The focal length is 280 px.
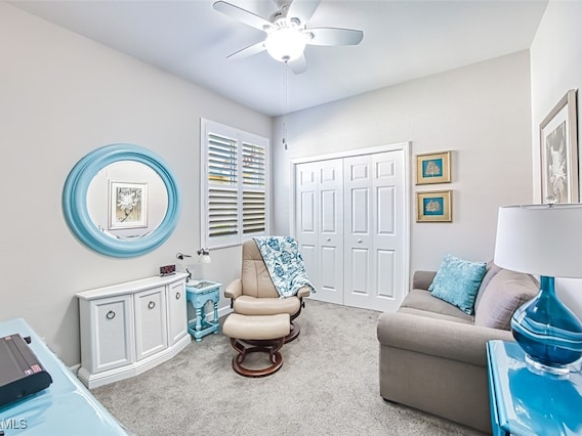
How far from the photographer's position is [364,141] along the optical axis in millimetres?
3771

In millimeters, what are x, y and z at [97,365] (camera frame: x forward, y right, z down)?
(2155, -1495, 1145)

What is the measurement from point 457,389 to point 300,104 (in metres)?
3.65

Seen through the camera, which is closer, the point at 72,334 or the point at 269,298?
the point at 72,334

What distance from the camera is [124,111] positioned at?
8.59 feet

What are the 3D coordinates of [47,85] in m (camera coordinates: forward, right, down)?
(2.15, -1.89, -1.03)

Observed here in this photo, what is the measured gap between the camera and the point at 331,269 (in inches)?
161

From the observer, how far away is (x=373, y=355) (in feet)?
8.53

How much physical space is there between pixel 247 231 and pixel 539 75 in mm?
3475

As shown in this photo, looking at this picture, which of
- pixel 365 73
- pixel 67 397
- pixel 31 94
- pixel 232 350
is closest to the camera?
pixel 67 397

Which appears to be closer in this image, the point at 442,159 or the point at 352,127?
the point at 442,159

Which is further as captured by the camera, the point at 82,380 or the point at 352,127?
the point at 352,127

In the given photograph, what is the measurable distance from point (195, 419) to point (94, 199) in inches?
74.9

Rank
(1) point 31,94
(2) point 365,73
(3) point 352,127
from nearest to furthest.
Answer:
(1) point 31,94 → (2) point 365,73 → (3) point 352,127

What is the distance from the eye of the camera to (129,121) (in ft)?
8.70

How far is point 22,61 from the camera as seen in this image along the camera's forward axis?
79.7 inches

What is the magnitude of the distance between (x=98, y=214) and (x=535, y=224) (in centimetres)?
291

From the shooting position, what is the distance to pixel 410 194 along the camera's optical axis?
3439 mm

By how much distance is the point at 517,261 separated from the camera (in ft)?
3.85

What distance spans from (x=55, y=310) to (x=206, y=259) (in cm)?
134

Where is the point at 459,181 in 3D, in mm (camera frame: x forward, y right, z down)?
(3155, 1842, -398)

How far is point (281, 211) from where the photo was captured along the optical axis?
452 centimetres

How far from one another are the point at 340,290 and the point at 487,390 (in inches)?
94.2
